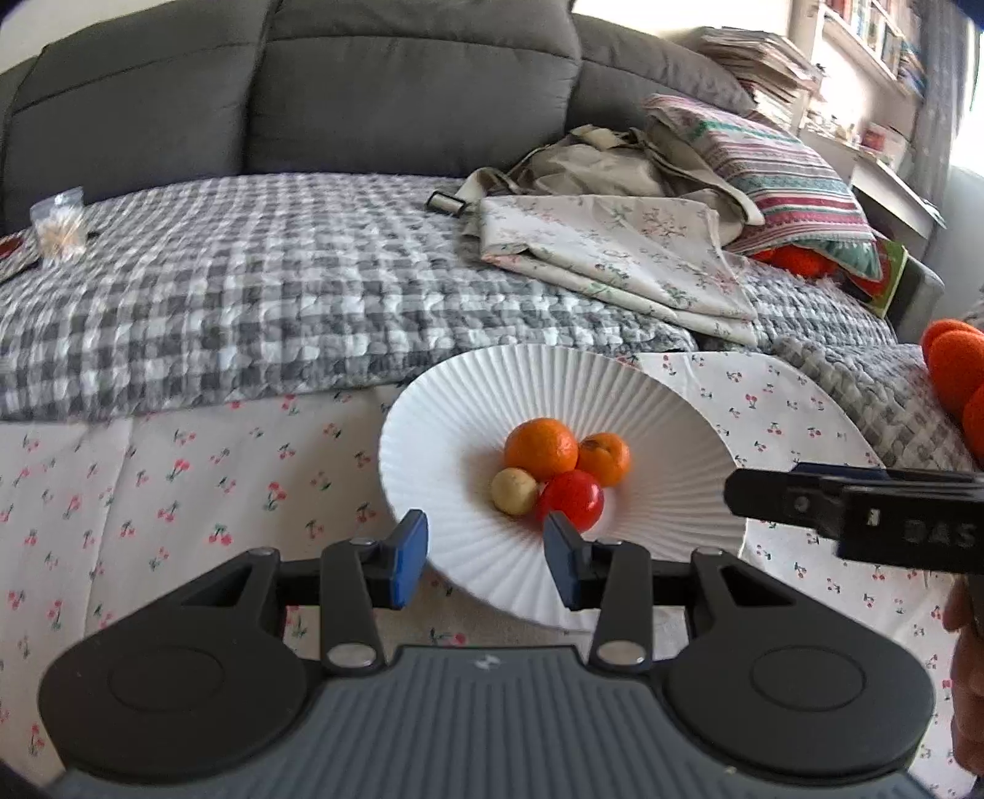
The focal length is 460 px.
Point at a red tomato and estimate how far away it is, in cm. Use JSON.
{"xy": [575, 492], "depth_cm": 23.7}
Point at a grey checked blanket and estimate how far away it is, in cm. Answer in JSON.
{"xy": [223, 289], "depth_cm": 30.3}
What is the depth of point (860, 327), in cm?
54.2
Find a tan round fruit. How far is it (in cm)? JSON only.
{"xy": [514, 487], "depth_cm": 24.4}
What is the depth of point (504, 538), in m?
0.23
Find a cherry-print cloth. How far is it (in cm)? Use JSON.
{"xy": [111, 514], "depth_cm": 20.9}
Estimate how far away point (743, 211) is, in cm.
49.0
